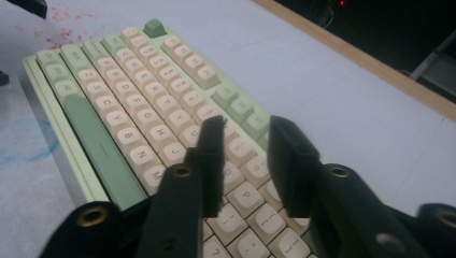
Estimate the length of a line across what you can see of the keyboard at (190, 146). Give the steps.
Real size: about 13.4 cm
Opposite edges: (85, 196), (265, 112)
Apparent size = sqrt((265 - 85)^2 + (196 - 112)^2) = 199 px
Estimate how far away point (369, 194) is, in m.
0.062
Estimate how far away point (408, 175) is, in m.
0.219
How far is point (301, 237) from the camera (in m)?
0.134
